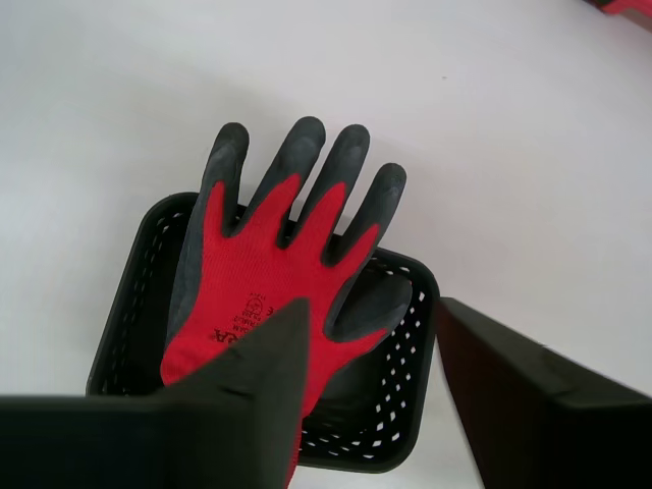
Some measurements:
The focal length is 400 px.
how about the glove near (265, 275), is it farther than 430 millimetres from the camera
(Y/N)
N
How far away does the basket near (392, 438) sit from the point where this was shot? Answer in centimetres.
27 centimetres
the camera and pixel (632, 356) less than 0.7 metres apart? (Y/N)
Y
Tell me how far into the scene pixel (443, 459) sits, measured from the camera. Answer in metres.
0.33 metres
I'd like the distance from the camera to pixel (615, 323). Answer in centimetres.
39 centimetres
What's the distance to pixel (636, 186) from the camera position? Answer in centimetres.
42 centimetres
